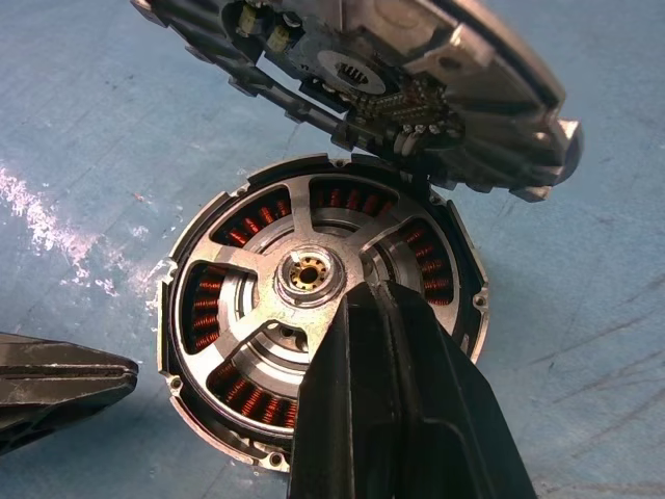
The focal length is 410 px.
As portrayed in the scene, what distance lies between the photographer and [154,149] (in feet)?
0.67

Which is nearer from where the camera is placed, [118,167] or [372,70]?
[372,70]

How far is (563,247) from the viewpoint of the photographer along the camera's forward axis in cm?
14.7

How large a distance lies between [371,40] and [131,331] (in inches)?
5.53

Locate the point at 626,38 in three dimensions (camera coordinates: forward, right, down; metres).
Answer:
(0.192, 0.139, -0.101)

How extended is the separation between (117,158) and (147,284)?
7.8 centimetres

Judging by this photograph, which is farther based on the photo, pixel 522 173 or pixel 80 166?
pixel 80 166

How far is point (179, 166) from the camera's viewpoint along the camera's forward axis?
0.20 m

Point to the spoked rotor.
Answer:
(313, 208)

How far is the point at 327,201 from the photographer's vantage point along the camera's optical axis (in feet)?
0.45

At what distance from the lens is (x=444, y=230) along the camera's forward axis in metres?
0.12

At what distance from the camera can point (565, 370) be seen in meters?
0.13

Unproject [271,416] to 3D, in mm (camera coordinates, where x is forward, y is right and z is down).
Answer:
(107, -15, 43)

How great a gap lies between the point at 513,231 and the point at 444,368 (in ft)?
0.34

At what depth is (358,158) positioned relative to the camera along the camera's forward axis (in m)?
0.14

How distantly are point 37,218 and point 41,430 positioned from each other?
0.11 meters

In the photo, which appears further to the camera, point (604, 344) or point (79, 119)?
point (79, 119)

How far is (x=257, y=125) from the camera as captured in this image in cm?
20.0
